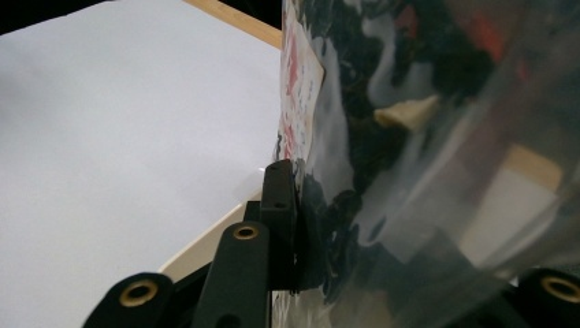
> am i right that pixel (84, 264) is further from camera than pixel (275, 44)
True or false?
false
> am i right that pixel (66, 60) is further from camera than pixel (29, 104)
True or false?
true
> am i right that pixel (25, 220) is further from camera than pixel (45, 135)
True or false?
false
